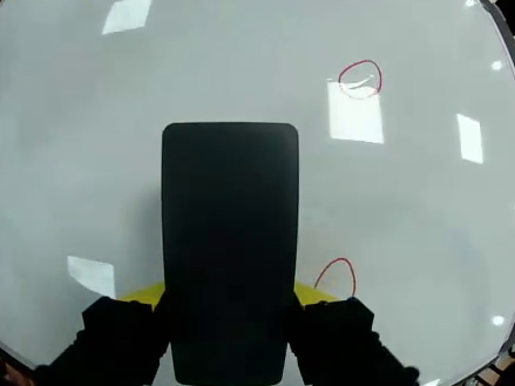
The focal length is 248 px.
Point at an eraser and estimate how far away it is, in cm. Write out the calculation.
Position in the image: (229, 238)
Edge pixels: (163, 254), (296, 254)
Span in the image = 296 - 163 = 133 px
Physical span ≈ 4.8 cm
Depth = focal length · physical span / span in the image = 248 · 4.8 / 133 = 9.0 cm
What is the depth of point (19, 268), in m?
0.17
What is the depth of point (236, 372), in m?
0.09
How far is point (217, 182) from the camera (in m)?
0.08
